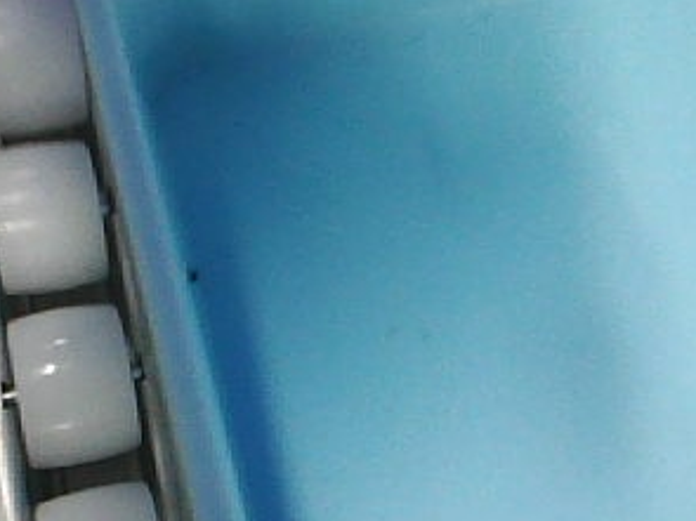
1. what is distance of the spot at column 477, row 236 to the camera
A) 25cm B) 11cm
A)
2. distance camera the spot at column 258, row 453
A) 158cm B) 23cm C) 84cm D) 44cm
B)
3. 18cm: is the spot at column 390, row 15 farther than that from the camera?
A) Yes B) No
A)
